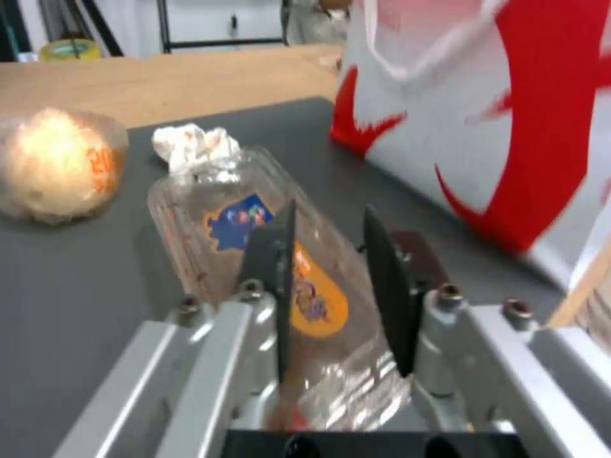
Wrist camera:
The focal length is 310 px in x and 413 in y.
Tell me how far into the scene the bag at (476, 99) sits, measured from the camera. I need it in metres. 0.246 m
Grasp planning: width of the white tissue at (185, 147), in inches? 1.6 in
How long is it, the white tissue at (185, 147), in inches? 2.8 in
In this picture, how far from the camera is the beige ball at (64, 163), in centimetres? 24.1 cm
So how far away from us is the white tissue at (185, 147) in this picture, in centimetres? 30.1 cm
